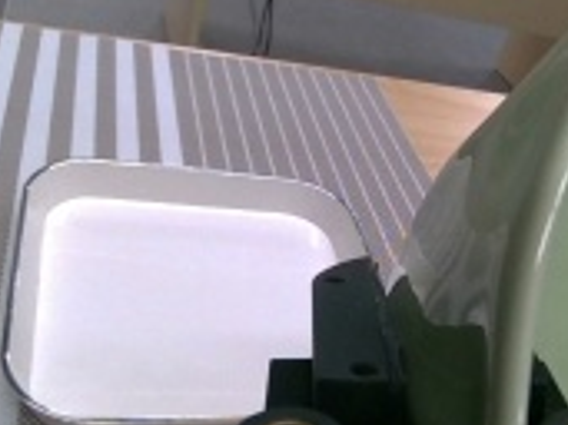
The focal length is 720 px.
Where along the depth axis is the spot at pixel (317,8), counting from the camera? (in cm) roughly 255.2 cm
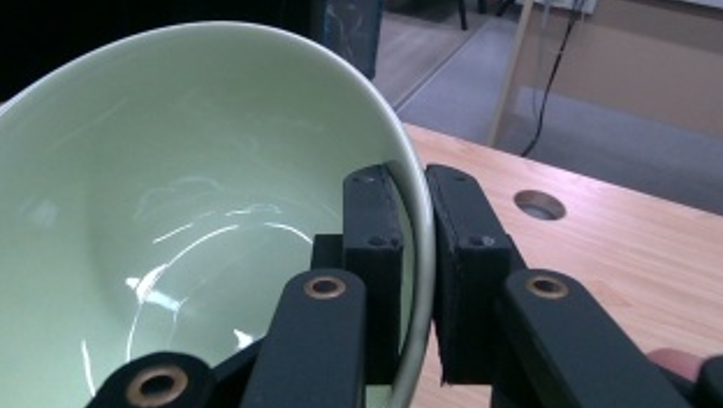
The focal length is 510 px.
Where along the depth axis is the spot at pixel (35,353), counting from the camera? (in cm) roughly 12.7 cm
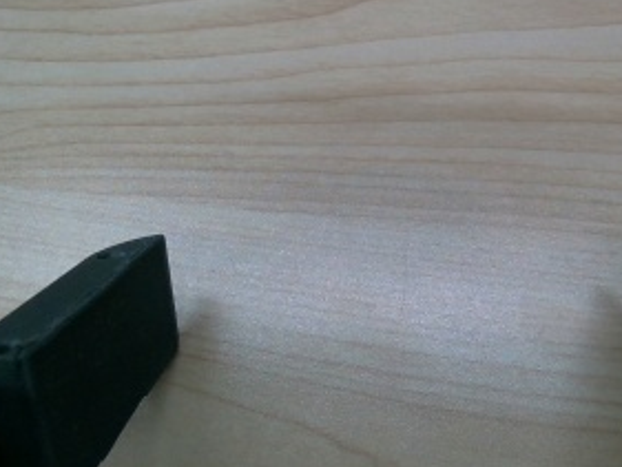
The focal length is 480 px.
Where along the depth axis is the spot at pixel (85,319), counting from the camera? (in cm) roughly 6.6 cm
